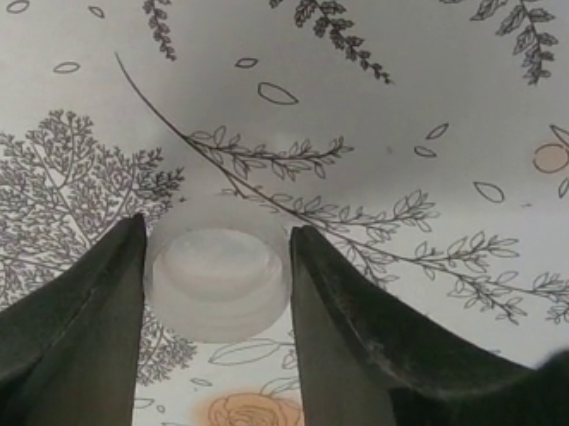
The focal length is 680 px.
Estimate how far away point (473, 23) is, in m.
0.126
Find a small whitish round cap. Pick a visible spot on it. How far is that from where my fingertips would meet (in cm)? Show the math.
Where the fingertips would meet: at (217, 235), depth ≈ 14.9 cm
Small whitish round cap: at (215, 253), depth ≈ 14.7 cm
Forward = object depth − fingertip depth = 14.7 − 14.9 = -0.2 cm
Right of the fingertips ≈ 0.0 cm
Down from the fingertips ≈ 0.4 cm
Straight-line distance = √(forward² + right² + down²) = √((-0.2)² + 0.0² + 0.4²) = 0.4 cm
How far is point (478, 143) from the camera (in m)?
0.140
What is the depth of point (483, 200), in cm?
14.7
